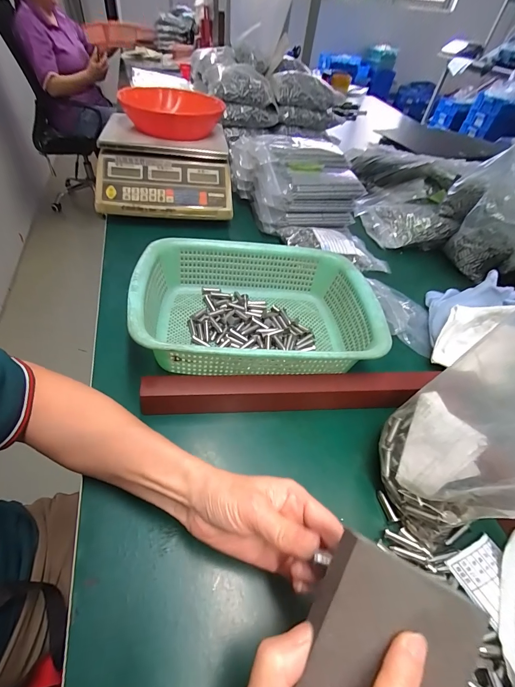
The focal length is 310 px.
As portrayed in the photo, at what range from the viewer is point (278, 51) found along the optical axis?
0.896 m

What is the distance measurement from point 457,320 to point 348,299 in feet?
0.462

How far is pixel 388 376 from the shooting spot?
37.1 centimetres

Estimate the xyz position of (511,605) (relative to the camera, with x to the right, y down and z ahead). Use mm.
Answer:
(200, 208, 238)

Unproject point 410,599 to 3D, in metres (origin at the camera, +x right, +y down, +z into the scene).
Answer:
(0.076, 0.129, 0.147)

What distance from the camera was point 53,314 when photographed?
160.2 centimetres

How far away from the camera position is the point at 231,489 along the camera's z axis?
0.685 feet

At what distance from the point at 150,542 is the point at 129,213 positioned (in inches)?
21.99

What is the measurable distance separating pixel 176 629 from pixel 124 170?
678 millimetres

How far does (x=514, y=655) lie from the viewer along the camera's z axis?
0.217m

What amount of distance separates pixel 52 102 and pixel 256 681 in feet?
6.919

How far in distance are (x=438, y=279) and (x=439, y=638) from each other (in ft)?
2.169

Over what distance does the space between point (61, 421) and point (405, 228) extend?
0.688 metres

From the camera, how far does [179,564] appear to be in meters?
0.234

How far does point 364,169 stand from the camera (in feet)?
2.851

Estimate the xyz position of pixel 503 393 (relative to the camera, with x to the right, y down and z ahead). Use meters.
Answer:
(0.172, 0.037, 0.226)

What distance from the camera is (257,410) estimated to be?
1.161ft

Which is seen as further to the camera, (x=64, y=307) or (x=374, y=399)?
(x=64, y=307)

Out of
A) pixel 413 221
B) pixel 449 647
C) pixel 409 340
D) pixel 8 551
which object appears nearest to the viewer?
pixel 449 647

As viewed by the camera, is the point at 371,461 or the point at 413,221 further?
the point at 413,221

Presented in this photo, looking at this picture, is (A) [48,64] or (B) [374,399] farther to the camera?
(A) [48,64]

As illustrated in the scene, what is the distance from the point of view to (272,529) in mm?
189

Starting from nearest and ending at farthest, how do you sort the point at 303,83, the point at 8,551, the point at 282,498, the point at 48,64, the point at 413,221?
1. the point at 282,498
2. the point at 8,551
3. the point at 413,221
4. the point at 303,83
5. the point at 48,64
